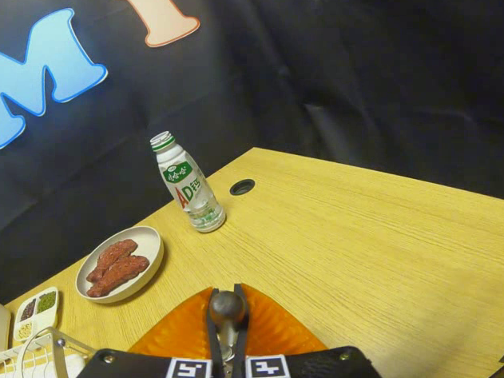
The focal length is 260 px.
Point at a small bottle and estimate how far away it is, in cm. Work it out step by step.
Position in the image: (184, 177)
Opposite edges: (169, 193), (201, 171)
Size in the image = √((201 - 169)² + (193 - 171)²) = 39 px
Physical size ≈ 6.1 cm
Distance from the camera = focal length · physical size / size in the image = 260 · 6.1 / 39 = 40.7 cm
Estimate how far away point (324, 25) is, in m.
0.567
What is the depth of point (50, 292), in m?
0.426
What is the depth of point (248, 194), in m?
0.514
